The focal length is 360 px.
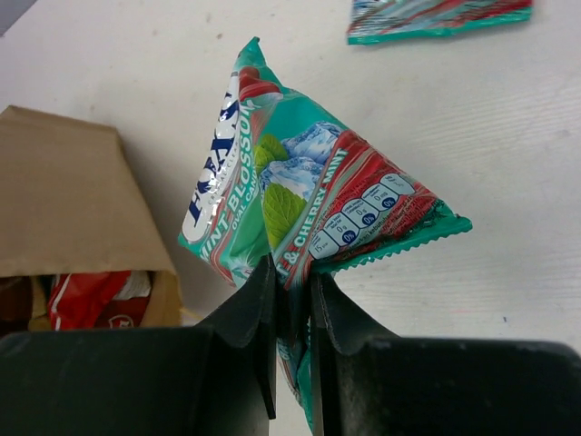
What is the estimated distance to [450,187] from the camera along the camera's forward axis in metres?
0.293

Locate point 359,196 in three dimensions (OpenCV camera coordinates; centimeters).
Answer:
(2.1, -0.9, 12.0)

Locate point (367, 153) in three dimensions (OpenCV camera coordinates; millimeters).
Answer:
(24, -24, 123)

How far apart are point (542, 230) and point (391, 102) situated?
15.6 centimetres

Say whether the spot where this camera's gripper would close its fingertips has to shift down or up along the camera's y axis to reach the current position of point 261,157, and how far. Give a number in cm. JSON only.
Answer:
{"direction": "up", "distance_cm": 4.2}

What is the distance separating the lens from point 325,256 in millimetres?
123

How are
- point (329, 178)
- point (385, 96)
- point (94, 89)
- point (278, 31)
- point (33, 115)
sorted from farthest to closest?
point (94, 89) → point (33, 115) → point (278, 31) → point (385, 96) → point (329, 178)

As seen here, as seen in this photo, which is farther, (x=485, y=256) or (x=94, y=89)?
(x=94, y=89)

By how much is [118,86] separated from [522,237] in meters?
0.513

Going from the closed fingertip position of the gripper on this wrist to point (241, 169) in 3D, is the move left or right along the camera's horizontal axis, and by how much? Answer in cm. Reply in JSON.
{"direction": "left", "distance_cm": 2.4}

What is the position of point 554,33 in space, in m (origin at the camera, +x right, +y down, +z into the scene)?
(0.180, -0.133, 0.247)

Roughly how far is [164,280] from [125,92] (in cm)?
28.3

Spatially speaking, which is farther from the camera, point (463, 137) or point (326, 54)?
point (326, 54)

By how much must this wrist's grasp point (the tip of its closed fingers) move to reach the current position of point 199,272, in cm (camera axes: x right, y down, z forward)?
(-12.3, 4.3, 30.0)

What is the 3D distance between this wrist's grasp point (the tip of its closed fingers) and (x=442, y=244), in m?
0.196

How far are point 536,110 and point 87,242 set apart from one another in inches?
15.47

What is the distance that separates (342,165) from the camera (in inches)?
4.85

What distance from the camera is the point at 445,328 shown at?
307mm

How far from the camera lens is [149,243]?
367 mm

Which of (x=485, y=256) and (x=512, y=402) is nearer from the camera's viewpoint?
(x=512, y=402)

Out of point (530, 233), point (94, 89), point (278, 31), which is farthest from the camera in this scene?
point (94, 89)

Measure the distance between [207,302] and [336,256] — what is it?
36.0 centimetres

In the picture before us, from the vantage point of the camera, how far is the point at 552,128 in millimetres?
254

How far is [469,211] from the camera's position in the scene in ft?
0.944

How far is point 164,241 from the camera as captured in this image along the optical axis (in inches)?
18.69

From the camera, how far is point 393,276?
325mm

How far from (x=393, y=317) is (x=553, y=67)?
232 mm
